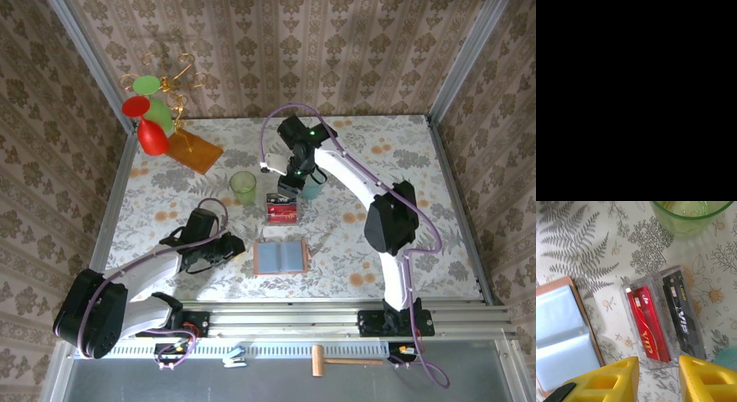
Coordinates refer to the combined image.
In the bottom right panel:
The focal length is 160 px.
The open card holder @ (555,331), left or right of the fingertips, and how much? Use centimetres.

14.1 centimetres to the left

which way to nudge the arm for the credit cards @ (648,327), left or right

left

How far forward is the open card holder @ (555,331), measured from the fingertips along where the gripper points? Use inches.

4.7 inches

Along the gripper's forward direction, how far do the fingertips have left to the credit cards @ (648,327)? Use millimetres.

93 millimetres

